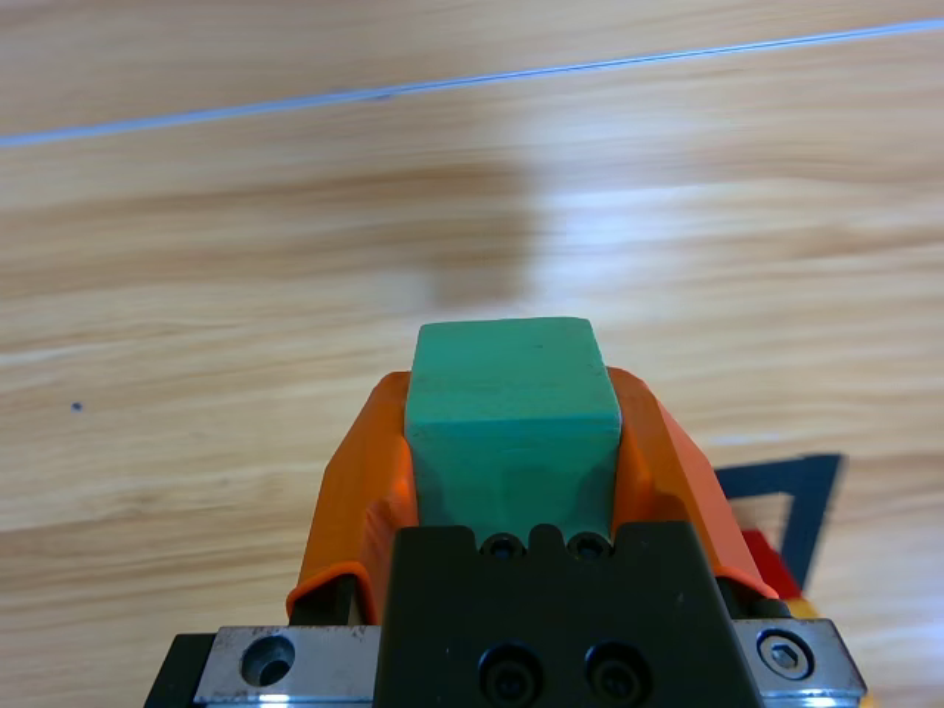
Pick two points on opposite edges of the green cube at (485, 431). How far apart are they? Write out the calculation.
Physical size ≈ 4.0 cm
Endpoints: (406, 435), (620, 426)
Size in pixels = √((620 − 406)² + (435 − 426)²) = 214 px
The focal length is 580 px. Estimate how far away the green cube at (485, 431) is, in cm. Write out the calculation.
Depth = focal length × physical size ÷ size in pixels = 580 × 4.0 ÷ 214 = 10.8 cm
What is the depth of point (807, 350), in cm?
21.1
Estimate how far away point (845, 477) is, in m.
0.24
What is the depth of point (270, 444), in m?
0.22
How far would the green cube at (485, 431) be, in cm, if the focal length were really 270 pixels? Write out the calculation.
Depth = focal length × physical size ÷ size in pixels = 270 × 4.0 ÷ 214 = 5.0 cm
